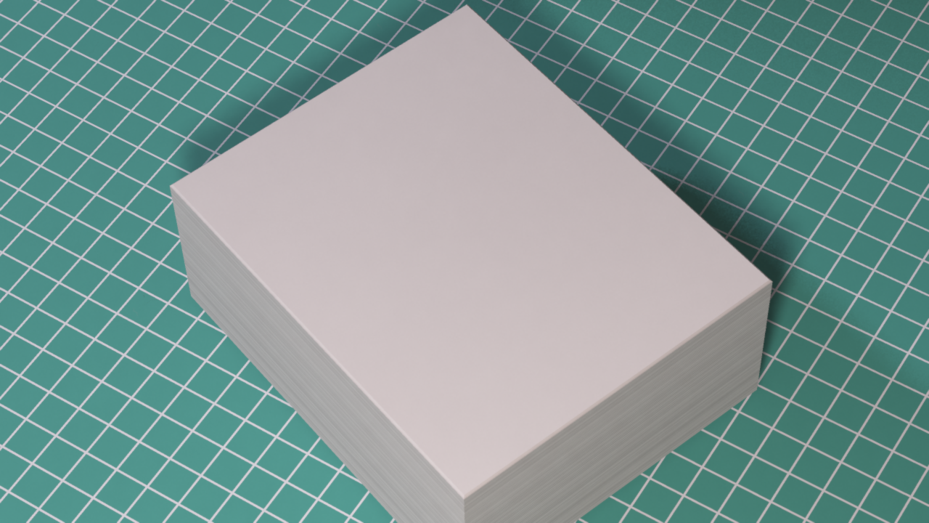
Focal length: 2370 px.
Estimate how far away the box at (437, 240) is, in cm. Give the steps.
True span: about 17.6 cm
Opposite edges: (309, 100), (646, 469)
Span in the image = sqrt((646 - 309)^2 + (469 - 100)^2) = 500 px
Depth = focal length * true span / span in the image = 2370 * 17.6 / 500 = 83.4 cm
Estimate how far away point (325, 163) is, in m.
0.82
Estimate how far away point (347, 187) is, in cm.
81.7
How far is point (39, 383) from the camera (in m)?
0.85
